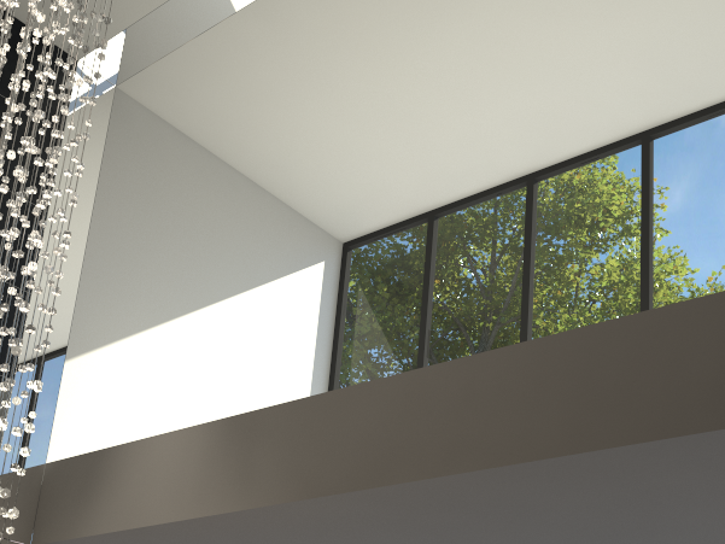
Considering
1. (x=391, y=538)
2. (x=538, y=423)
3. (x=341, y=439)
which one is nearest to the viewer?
(x=538, y=423)

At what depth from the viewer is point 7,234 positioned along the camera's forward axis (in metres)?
4.37

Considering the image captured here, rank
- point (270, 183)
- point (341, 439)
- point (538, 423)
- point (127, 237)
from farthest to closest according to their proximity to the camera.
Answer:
1. point (270, 183)
2. point (127, 237)
3. point (341, 439)
4. point (538, 423)

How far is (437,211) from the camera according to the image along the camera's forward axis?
8.16m

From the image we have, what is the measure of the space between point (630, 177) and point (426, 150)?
140 cm

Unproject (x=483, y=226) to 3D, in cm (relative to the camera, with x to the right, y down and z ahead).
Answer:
(88, -31, 780)

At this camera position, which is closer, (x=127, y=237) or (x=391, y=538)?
(x=391, y=538)

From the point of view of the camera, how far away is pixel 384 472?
13.9 ft

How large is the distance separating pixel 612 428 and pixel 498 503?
32.4 inches

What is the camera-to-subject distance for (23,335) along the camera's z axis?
6.12 metres

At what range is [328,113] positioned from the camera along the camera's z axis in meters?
7.31

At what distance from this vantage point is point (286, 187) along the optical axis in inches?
319

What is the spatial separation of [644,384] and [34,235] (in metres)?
2.52

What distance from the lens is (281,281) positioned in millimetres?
8015

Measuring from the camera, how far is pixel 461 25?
6.51 metres

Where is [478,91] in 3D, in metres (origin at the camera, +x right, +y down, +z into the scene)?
(0.73, -1.11, 6.98)

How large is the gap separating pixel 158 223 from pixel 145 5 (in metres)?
1.37

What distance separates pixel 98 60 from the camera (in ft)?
23.1

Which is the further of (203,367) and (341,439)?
(203,367)

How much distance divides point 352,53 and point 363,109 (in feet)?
1.72

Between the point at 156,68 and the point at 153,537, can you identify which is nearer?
the point at 153,537

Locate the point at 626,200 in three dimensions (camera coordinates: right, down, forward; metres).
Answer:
(1.72, -0.44, 7.05)

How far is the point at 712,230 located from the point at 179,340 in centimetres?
347
